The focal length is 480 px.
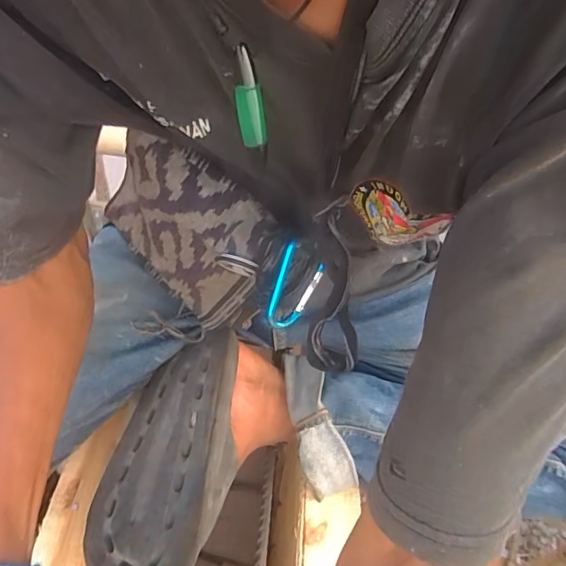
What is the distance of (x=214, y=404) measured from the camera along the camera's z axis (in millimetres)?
421

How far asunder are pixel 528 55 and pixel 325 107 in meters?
0.09

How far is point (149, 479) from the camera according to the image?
0.40 m

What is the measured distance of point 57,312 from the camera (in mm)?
333

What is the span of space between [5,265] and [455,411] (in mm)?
285

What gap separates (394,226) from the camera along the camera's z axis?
0.29 metres

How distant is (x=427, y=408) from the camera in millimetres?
187

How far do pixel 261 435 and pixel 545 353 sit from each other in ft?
1.11

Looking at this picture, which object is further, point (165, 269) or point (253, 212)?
point (165, 269)

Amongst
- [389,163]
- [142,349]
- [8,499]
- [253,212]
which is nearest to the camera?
[389,163]

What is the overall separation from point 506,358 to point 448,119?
0.313 feet

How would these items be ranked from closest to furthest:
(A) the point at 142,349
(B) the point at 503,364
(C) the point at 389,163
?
1. (B) the point at 503,364
2. (C) the point at 389,163
3. (A) the point at 142,349

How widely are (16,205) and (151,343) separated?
20.9cm

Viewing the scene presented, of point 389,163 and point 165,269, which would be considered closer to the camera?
point 389,163

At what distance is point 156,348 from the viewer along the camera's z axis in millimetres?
459

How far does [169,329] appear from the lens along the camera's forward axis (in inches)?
18.28

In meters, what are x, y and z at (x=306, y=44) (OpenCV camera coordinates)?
(0.010, -0.099, 0.202)

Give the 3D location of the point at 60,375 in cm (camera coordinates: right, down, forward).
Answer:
(-14.8, 6.1, 32.1)

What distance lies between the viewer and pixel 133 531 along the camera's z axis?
376mm

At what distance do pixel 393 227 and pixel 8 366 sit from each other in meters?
0.25

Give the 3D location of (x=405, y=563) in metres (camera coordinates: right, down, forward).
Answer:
(0.051, 0.117, 0.198)

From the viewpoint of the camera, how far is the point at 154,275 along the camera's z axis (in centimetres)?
49.2

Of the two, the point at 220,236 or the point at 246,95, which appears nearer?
the point at 246,95
